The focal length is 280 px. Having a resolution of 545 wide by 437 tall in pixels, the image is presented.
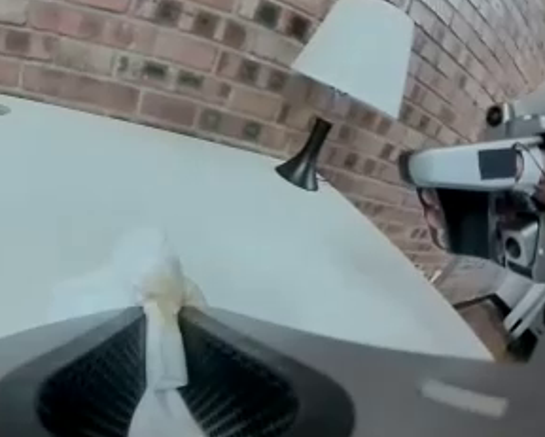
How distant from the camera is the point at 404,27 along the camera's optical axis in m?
0.439

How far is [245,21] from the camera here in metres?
0.481

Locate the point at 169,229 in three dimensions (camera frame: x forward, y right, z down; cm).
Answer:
(28.8, -10.5, 1.4)

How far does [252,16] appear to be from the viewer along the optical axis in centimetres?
48.2

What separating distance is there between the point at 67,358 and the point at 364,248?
470mm

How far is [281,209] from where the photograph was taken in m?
0.465

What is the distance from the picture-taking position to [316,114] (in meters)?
0.683

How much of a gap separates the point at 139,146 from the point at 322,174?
20.42 inches

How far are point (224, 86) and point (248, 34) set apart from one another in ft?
0.374

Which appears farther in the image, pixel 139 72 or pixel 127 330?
pixel 139 72

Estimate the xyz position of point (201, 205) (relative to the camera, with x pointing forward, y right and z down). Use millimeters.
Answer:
(362, -88, -16)

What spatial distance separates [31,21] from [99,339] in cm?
55.0

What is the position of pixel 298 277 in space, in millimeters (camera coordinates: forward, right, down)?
(336, 29, 64)

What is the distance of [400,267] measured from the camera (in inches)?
19.36

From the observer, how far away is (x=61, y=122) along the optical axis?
1.172 feet

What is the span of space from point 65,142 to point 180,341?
35.8 centimetres

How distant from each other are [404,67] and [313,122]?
0.257 m

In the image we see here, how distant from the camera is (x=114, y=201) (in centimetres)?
27.7

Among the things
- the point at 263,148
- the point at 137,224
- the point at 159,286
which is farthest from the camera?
the point at 263,148

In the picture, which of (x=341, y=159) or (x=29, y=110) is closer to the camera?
(x=29, y=110)

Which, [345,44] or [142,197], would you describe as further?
[345,44]

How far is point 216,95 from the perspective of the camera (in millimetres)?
544

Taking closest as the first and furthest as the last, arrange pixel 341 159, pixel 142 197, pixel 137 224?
pixel 137 224
pixel 142 197
pixel 341 159
